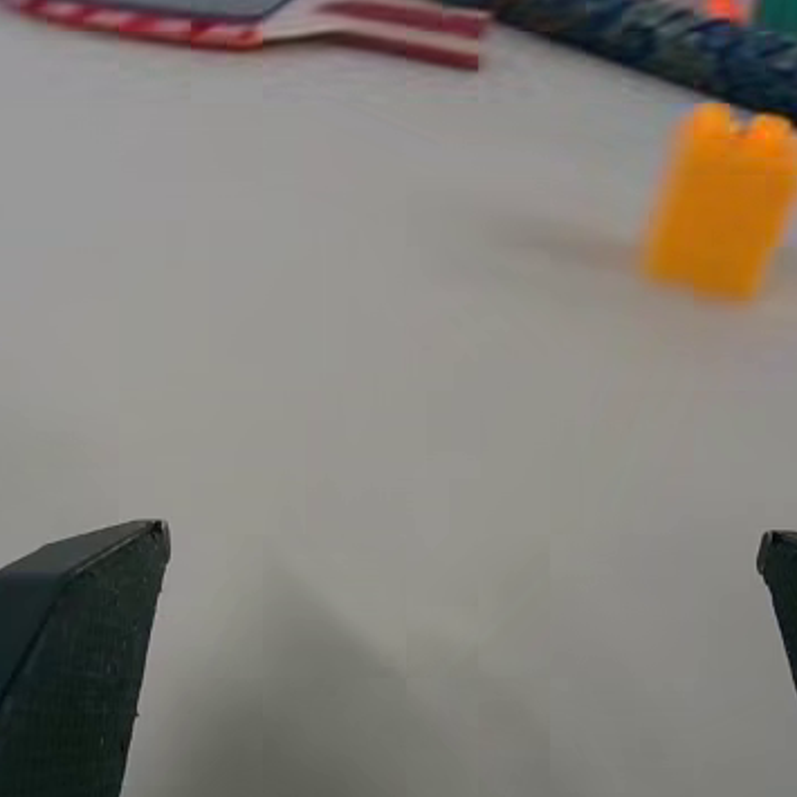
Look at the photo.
Edge to edge, how wide is the yellow-orange cube @ column 724, row 200 (inches)?
1.4 in
Let me know the depth of the yellow-orange cube @ column 724, row 200. (in inches)
9.2 in
